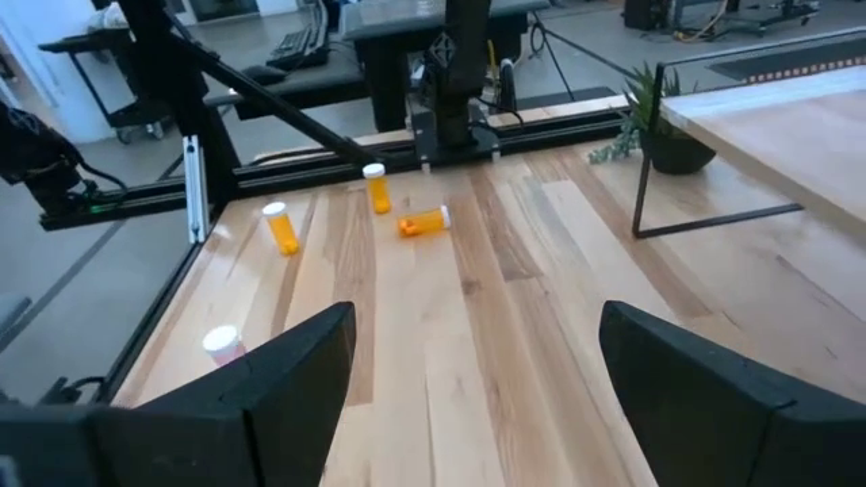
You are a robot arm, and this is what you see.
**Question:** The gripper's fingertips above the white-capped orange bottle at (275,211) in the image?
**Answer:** No.

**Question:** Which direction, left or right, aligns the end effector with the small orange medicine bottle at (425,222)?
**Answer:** Left, that's it.

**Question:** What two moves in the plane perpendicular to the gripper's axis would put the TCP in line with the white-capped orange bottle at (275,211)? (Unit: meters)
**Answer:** The gripper should go 0.200 meters left and 0.084 meters down.

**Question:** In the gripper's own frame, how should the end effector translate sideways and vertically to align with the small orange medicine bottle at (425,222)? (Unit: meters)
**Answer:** Shift 0.027 meters left and 0.102 meters down.

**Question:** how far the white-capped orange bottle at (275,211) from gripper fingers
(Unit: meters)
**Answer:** I estimate 0.445 meters.

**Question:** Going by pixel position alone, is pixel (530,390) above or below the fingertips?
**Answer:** Pixel (530,390) appears below the fingertips in the shot.

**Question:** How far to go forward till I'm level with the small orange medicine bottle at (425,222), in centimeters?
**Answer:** Approximately 40.6 centimeters.

